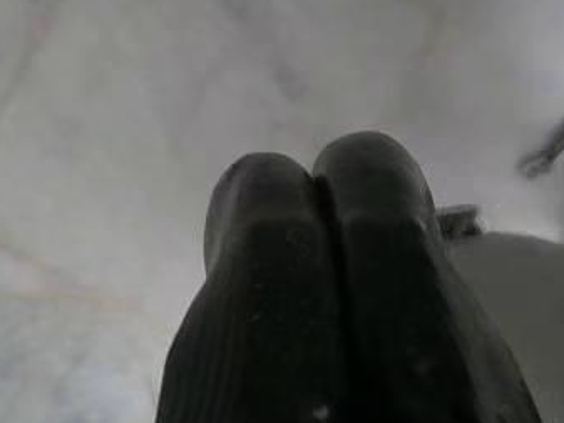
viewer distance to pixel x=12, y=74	596 mm
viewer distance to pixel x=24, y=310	632 mm
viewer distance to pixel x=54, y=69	596 mm
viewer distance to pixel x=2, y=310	632 mm
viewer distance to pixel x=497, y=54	603 mm
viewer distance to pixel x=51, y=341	638 mm
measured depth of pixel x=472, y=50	602 mm
